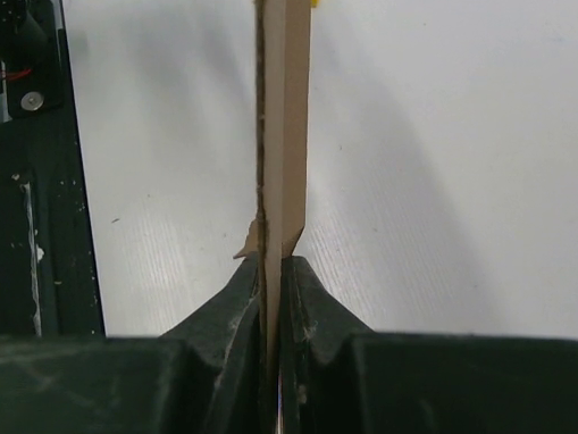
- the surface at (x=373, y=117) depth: 0.537 m.
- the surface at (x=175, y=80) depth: 0.572 m.
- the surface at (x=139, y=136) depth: 0.543 m.
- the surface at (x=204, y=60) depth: 0.581 m.
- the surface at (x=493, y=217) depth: 0.483 m.
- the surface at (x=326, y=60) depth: 0.571 m.
